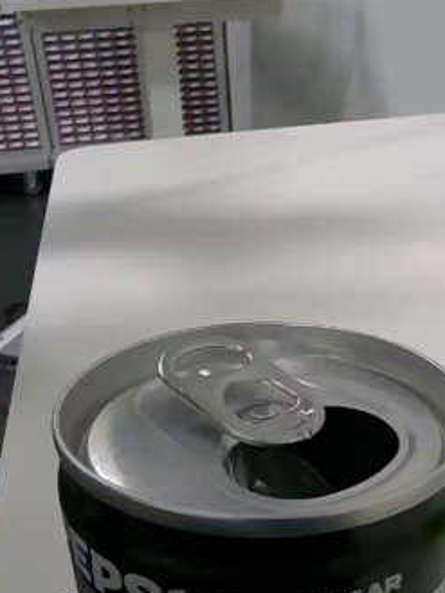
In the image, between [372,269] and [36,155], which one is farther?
[36,155]

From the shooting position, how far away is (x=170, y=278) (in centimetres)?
49.3

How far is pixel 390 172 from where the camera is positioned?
0.692 metres

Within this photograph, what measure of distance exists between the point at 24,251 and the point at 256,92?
111.2 cm

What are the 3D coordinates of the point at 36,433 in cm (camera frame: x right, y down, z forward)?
(-8.8, 6.5, 33.8)

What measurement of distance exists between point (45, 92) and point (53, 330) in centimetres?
320.3

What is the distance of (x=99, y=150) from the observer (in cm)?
82.9

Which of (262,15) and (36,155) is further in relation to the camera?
(36,155)

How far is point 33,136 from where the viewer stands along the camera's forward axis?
3.521 meters

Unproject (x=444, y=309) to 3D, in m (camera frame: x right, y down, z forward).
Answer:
(0.135, 0.008, 0.427)

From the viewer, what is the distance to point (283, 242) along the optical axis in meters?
0.541

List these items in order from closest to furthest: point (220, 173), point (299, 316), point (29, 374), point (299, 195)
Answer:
point (29, 374)
point (299, 316)
point (299, 195)
point (220, 173)

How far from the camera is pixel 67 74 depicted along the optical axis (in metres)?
3.386

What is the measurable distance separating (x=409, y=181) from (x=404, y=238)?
0.492 ft

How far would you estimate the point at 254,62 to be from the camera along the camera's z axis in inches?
110.41

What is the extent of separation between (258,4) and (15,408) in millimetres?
1424

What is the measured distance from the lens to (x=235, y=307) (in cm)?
44.8

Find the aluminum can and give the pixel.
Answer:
[265, 574]
